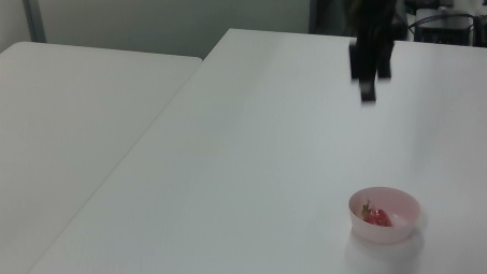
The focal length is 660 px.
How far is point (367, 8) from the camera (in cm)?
92.6
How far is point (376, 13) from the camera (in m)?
0.93
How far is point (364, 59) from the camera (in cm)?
93.1
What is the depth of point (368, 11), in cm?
92.7
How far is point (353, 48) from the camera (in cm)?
93.3
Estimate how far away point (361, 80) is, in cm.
94.7
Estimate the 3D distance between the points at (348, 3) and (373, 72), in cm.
10.5
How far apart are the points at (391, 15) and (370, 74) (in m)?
0.09
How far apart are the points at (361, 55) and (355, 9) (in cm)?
6.7
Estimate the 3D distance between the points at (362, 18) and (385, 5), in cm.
3.4
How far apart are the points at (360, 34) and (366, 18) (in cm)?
2.5
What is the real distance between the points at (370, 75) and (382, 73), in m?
0.12
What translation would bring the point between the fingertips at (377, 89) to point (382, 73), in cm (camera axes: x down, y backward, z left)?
-3.1, -2.8, -1.5
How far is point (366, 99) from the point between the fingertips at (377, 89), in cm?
5.8
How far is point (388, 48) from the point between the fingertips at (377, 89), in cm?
6.4
